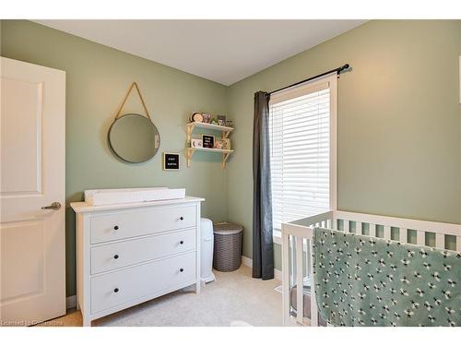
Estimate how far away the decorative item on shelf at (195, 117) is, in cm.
259.2
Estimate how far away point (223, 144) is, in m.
2.88
